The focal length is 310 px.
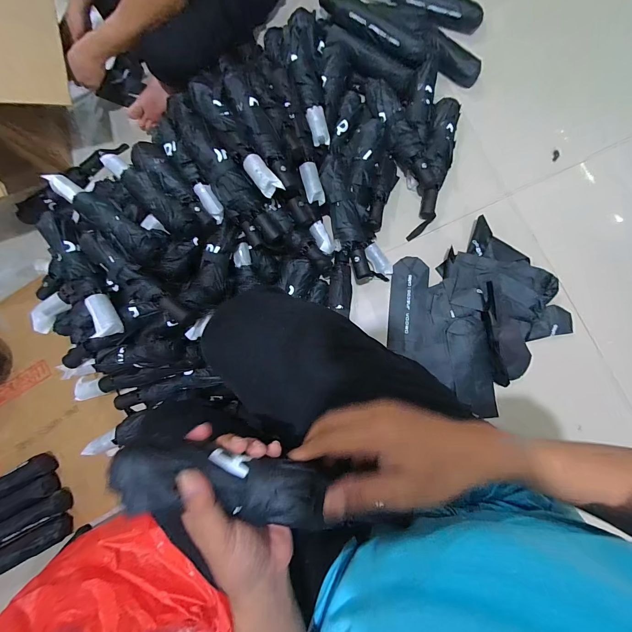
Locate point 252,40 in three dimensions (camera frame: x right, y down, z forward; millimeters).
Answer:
(-160, -696, 788)

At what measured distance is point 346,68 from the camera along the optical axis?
0.71 m

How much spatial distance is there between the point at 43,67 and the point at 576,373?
58.53 inches

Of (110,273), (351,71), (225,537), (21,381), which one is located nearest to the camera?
(225,537)

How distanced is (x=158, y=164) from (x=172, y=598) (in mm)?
840

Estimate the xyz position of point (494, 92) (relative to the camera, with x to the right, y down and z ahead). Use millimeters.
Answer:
(747, -935, 1304)

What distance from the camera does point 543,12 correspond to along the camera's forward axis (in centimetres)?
107.9

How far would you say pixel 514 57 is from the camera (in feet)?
3.96

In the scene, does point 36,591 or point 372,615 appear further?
point 36,591

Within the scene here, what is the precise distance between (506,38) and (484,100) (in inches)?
7.93

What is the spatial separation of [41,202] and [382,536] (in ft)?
3.52

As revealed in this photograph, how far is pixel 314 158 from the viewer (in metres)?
0.67

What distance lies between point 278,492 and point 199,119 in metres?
0.65

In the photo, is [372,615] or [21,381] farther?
[21,381]

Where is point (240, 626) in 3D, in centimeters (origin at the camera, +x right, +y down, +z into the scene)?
(-6.4, 26.3, 26.4)

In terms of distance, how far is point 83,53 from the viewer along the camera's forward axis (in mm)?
683

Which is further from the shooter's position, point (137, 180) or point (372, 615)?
point (137, 180)

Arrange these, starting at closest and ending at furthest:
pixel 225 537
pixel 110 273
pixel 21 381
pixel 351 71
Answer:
1. pixel 225 537
2. pixel 110 273
3. pixel 351 71
4. pixel 21 381

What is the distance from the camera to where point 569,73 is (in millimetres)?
1125

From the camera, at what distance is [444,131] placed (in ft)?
2.31

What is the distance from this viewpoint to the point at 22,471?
2.521ft

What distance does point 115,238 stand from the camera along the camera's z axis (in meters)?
0.58

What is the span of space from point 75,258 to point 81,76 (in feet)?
1.62
